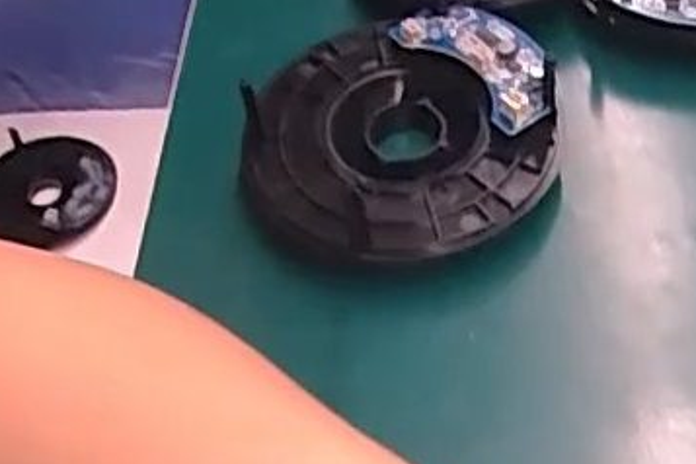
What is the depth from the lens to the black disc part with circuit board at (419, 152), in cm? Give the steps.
Edges: (239, 144), (560, 146)
Physical size across the line of sight ≈ 10.4 cm
Size in the image = √((560 - 239)² + (146 - 144)²) = 321 px
Focal length ≈ 1120 px
Depth = focal length · physical size / size in the image = 1120 · 10.4 / 321 = 36.3 cm
